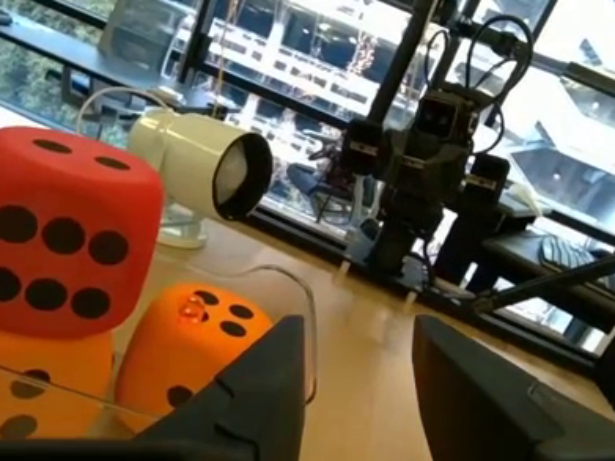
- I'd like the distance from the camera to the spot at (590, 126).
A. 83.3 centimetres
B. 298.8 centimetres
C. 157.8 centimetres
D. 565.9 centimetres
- B.
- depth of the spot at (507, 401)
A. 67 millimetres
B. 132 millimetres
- A.
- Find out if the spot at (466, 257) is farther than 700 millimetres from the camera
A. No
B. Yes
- B.
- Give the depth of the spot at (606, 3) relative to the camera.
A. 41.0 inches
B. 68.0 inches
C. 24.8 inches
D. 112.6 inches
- D.
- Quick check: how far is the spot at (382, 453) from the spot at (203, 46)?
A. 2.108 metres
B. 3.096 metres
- B.
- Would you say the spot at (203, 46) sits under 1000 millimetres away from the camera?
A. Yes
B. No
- B.
